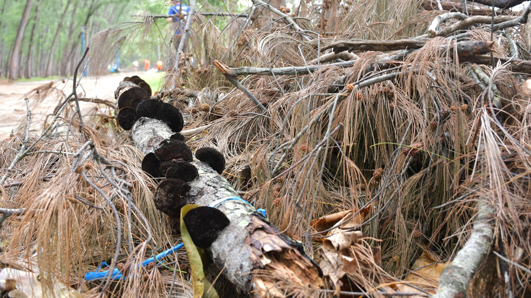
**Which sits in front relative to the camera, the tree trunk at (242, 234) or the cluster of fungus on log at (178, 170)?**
Going with the tree trunk.

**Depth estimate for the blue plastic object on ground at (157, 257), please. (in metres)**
Its depth is about 1.267 m.

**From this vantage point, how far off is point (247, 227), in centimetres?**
It's 117.7 cm away.

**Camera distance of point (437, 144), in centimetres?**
Roughly 139.6 cm.

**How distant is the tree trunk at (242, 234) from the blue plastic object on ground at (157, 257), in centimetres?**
Around 25.6 cm.

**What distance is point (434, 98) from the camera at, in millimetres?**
1488 mm from the camera.

